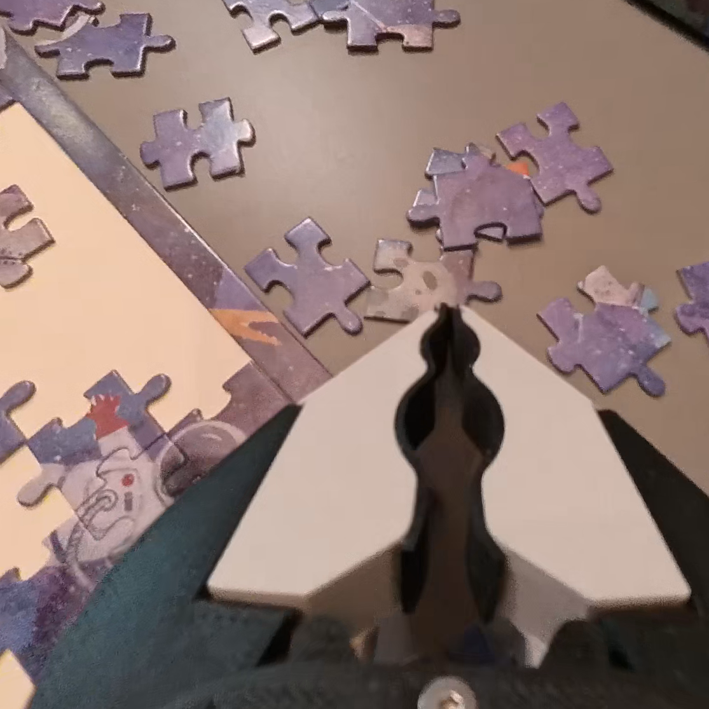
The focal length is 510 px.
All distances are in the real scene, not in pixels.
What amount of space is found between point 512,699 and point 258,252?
150 millimetres

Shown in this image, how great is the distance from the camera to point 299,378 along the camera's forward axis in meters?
0.16

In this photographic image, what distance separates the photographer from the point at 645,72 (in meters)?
0.17

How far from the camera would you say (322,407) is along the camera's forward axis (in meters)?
0.10

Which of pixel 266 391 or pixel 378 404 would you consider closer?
pixel 378 404

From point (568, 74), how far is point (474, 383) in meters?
0.14

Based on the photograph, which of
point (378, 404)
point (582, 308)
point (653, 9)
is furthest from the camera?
point (653, 9)

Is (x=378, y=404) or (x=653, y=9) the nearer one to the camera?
(x=378, y=404)

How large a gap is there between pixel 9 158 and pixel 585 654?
0.751ft

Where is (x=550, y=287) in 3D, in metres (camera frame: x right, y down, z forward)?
(0.062, -0.021, 0.152)

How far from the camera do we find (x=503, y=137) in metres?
0.17

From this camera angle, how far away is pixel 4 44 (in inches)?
8.57

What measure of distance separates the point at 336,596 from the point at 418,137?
6.07 inches

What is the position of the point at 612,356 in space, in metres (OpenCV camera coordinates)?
(0.077, 0.000, 0.141)

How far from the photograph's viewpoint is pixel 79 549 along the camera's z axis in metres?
0.16

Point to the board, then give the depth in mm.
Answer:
(39, 274), 187 mm

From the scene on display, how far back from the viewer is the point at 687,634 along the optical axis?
0.176 ft

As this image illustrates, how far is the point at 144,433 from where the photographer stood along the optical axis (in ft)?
0.54
